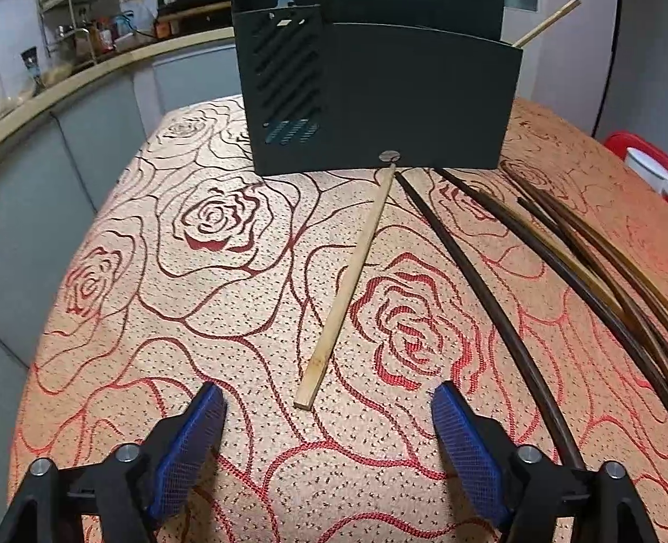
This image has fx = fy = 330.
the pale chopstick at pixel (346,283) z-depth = 0.163 m
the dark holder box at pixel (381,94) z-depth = 0.209 m
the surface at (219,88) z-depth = 0.918 m
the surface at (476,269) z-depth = 0.171 m
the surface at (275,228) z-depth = 0.196 m
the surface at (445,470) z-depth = 0.099 m
